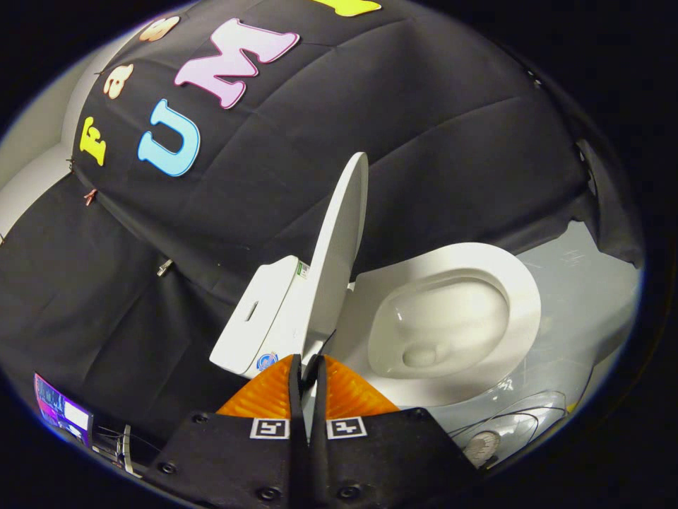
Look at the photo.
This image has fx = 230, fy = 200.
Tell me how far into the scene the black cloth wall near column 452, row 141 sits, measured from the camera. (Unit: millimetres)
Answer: About 467 millimetres
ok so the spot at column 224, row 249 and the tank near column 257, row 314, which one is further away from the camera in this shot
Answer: The spot at column 224, row 249
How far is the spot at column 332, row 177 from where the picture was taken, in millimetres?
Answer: About 608 millimetres
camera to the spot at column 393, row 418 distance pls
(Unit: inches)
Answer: About 2.6 inches
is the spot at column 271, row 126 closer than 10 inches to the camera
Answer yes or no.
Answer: No
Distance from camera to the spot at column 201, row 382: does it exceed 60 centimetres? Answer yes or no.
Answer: Yes
